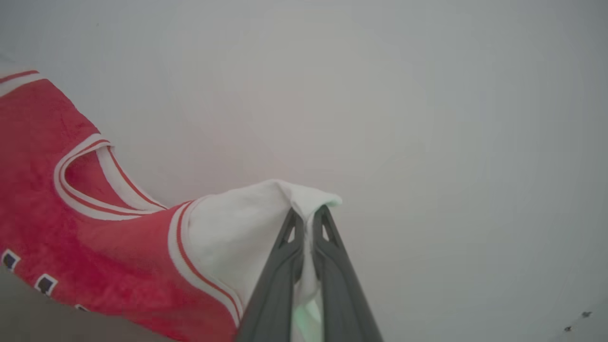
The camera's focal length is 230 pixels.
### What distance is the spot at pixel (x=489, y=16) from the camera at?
The spot at pixel (x=489, y=16) is at a depth of 27.5 cm.

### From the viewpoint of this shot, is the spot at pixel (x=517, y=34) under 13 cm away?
Nope.

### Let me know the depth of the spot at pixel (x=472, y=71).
Relative to the camera, the spot at pixel (x=472, y=71) sits at a depth of 29.2 cm.

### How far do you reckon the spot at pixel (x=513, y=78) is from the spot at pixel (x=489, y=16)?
The straight-line distance between the spot at pixel (x=513, y=78) and the spot at pixel (x=489, y=16) is 8.0 cm.

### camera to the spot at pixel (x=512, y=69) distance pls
The z-distance from the camera to the spot at pixel (x=512, y=69) is 28.3 cm.

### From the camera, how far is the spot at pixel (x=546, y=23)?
The distance between the lens and the spot at pixel (x=546, y=23) is 26.8 cm.

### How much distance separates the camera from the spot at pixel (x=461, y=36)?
The depth at the spot at pixel (x=461, y=36) is 28.6 cm.

